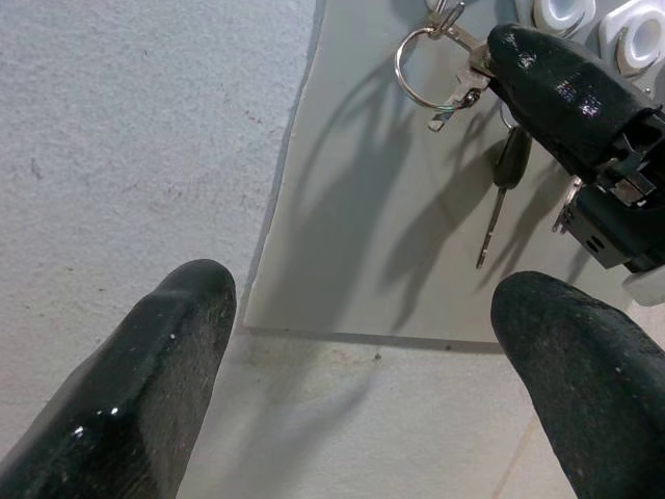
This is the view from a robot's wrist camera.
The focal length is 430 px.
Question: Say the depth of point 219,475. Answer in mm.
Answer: 280

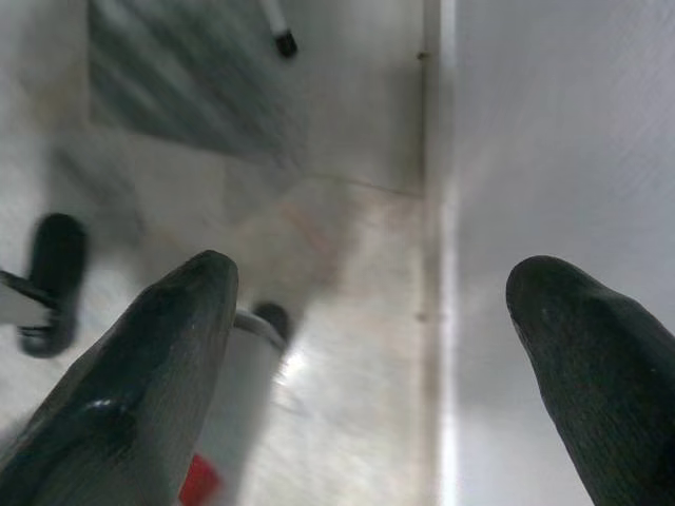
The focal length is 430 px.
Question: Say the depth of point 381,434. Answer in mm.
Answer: 647

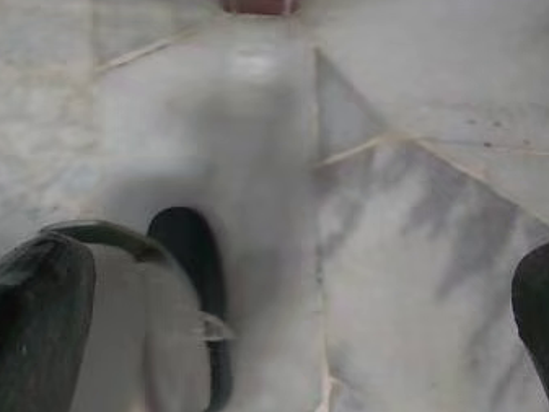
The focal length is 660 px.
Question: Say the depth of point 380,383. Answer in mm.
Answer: 638

